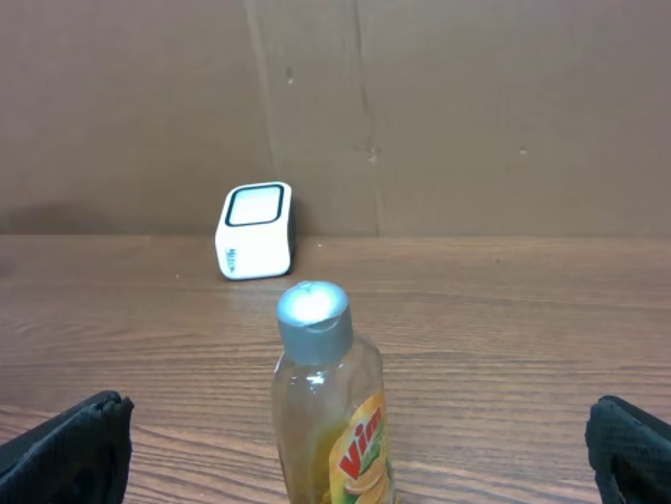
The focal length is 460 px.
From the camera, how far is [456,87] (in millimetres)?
540

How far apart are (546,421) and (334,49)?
18.77 inches

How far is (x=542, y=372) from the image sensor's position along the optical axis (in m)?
0.357

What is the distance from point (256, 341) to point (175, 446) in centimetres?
13.1

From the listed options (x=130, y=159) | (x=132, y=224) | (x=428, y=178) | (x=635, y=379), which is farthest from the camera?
(x=132, y=224)

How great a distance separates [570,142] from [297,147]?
1.160 ft

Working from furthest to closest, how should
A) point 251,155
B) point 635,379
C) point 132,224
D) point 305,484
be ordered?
point 132,224, point 251,155, point 635,379, point 305,484

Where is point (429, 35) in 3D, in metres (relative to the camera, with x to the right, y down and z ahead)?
(0.111, -0.254, 0.526)

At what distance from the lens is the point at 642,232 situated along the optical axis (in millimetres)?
540

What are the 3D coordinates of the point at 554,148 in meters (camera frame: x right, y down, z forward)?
(0.266, -0.125, 0.532)

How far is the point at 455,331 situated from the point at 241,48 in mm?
454

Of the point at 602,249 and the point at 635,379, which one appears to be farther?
the point at 602,249

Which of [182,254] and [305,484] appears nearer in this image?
[305,484]

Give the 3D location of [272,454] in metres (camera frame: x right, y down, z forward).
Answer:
(-0.044, 0.143, 0.328)

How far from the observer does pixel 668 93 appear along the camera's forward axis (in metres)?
0.470

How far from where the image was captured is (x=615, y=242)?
538 millimetres

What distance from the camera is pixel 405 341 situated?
42.3cm

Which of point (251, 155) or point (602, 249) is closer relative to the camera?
point (602, 249)

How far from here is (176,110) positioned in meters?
0.681

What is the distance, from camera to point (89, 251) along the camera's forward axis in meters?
0.757

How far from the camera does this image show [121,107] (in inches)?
28.02

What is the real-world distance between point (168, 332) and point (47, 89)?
502 mm

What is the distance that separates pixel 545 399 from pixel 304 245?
15.79 inches
